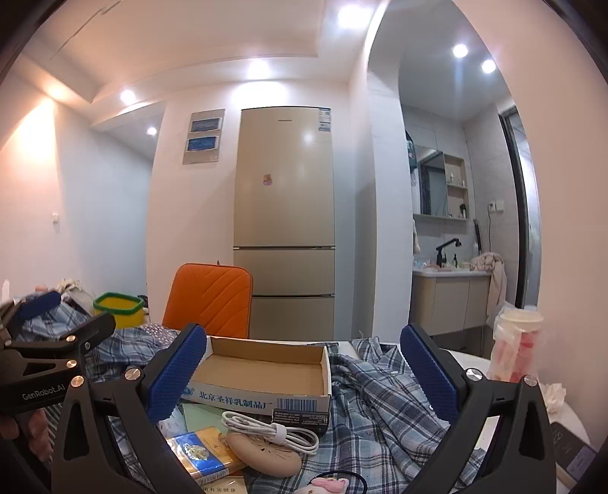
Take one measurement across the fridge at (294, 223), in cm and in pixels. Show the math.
Actual size ~ 51.4 cm
Endpoints: (234, 223), (333, 223)
Size in pixels = 333 - 234 = 99 px
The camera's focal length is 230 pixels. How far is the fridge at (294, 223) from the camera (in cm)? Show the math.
Depth = focal length * actual size / size in pixels = 230 * 51.4 / 99 = 119.4 cm
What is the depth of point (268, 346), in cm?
43.6
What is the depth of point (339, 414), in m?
0.273
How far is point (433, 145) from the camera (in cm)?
174.2
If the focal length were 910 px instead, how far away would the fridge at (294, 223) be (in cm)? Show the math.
Depth = focal length * actual size / size in pixels = 910 * 51.4 / 99 = 472.5 cm
